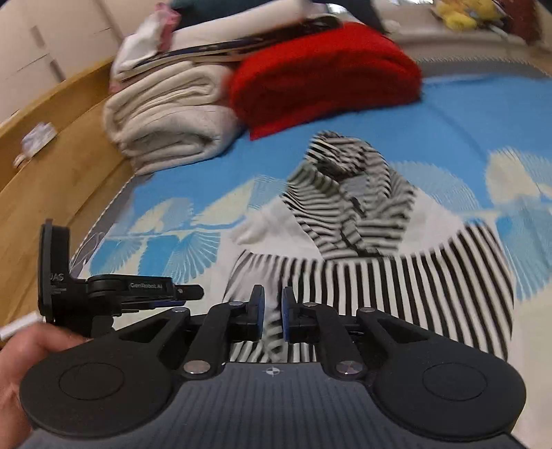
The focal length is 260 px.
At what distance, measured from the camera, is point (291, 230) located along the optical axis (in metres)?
0.428

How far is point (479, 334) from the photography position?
8.15 inches

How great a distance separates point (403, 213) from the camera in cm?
35.1

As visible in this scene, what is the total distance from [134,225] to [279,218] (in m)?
0.541

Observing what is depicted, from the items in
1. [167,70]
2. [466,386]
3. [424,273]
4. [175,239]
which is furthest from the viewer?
[167,70]

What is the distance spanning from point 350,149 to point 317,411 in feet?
1.726

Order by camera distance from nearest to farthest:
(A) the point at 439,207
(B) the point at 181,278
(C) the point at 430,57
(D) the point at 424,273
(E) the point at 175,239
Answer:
(D) the point at 424,273 < (A) the point at 439,207 < (B) the point at 181,278 < (E) the point at 175,239 < (C) the point at 430,57

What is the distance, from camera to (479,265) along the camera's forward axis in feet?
0.832

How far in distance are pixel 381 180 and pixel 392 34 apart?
37.95 inches

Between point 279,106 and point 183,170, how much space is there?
0.409m

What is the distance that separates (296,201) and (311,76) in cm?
39.3

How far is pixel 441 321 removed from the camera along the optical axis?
240 mm

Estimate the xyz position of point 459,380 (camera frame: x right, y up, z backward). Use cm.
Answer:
(4.5, -3.6, -4.3)

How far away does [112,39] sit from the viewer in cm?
96.7

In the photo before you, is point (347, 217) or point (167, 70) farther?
point (167, 70)

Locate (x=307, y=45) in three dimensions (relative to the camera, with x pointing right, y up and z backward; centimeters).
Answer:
(9.1, 50.9, -56.8)

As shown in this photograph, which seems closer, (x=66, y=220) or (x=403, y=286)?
(x=403, y=286)

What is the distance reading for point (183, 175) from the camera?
83.5cm

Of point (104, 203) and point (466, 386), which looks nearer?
point (466, 386)

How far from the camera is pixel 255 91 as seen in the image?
0.666 meters

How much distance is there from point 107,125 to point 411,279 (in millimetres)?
1221

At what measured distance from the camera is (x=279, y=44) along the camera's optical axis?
626 mm

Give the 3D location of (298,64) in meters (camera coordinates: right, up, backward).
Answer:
(0.065, 0.442, -0.581)
